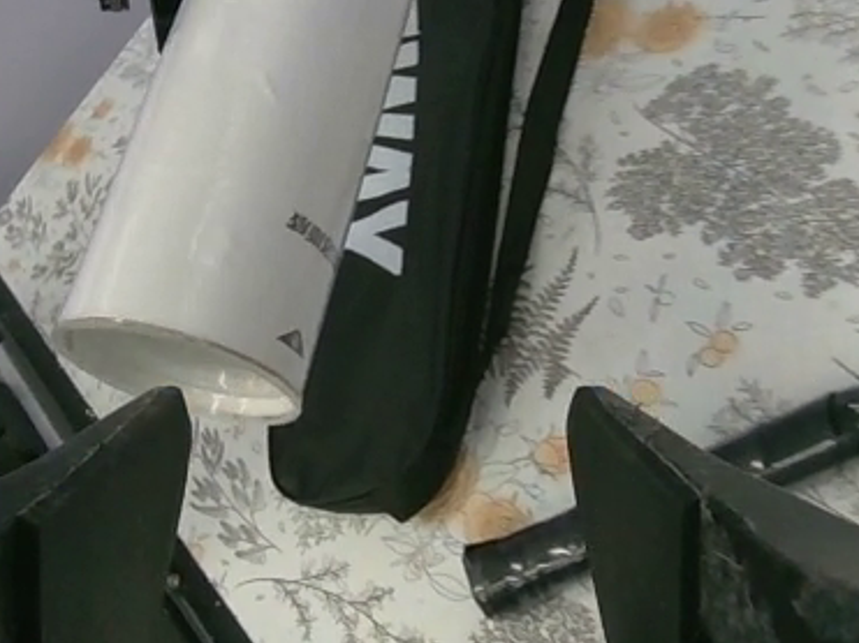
Is the paper roll near column 200, row 292 to the gripper's left or to its right? Answer in JSON. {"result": "left"}
how far forward must the claw go to be level with the bag near column 431, row 253
I need it in centimetres. Round it. Answer in JSON. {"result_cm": 22}
how much further forward from fingertips to the paper roll near column 200, row 292
I need it in centimetres. Round it. Answer in JSON. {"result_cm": 6}
Operator question: is the bag near column 431, row 253 to the gripper's left in this view? Answer in JSON. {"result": false}
